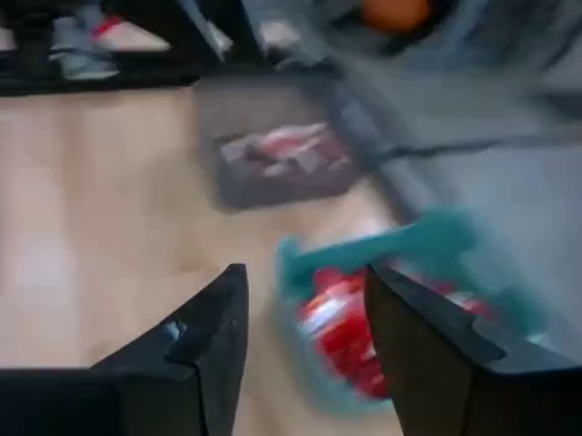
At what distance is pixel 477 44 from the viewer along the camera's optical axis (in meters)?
3.08

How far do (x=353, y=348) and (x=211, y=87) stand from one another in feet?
1.10

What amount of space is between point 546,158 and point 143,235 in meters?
2.62

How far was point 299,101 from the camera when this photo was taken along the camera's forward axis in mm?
550

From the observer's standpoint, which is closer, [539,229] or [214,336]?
[214,336]

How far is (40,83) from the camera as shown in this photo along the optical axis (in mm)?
485

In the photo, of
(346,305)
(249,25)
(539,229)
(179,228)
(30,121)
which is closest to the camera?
(249,25)

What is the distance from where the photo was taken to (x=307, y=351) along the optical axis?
28.2cm

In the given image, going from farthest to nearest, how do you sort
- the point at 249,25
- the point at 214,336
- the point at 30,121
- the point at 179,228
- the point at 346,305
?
the point at 30,121 > the point at 179,228 > the point at 346,305 > the point at 249,25 > the point at 214,336

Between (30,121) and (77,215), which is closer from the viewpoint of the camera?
(77,215)

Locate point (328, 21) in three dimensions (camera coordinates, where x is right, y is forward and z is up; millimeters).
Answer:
(267, 2906, 1399)

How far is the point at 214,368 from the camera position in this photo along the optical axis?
64 millimetres

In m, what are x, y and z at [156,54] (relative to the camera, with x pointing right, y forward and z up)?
(-0.194, 0.579, 0.235)

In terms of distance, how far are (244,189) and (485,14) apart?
3.27 m

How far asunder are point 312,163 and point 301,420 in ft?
0.95

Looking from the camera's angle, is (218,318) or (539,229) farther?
(539,229)

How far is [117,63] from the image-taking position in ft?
1.77

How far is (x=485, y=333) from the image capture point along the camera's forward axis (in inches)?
2.74

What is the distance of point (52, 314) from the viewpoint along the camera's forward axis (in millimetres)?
325

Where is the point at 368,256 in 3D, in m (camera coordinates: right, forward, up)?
(0.077, 0.408, -0.038)

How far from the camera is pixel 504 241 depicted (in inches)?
72.53

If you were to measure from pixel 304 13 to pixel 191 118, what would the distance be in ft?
8.92

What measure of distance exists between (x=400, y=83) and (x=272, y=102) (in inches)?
89.21
